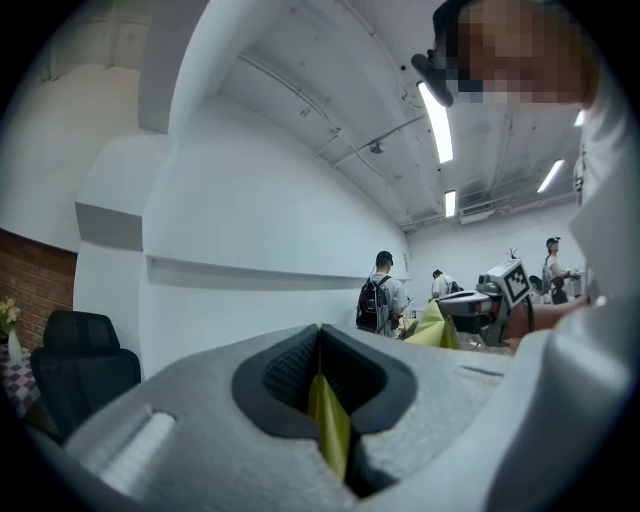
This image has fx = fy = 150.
Query: From this vantage point, how far off is the point at (x=203, y=345)? Answer in centimeters.
Result: 75.3cm, roughly.
Query: Tell me how much more distant the point at (x=276, y=206) is than the point at (x=204, y=304). Answer in centimeters.
Result: The point at (x=276, y=206) is 38.2cm farther back.
Query: How much farther from the camera is the point at (x=412, y=221) than the point at (x=443, y=190)? Answer in centimeters.
Result: About 96.1cm further away.
Query: farther from camera: the point at (x=228, y=250) than the point at (x=262, y=200)? Write 1 for yes and 0 for no.
Result: 0
Query: Between the point at (x=228, y=250) and the point at (x=204, y=304), how far is it? Answer in centimeters.
Result: I'd say 40.3cm.
Query: If I drew a straight line from the point at (x=276, y=206) to the point at (x=262, y=200), how long would it be? Answer in centimeters.
Result: Approximately 13.1cm.
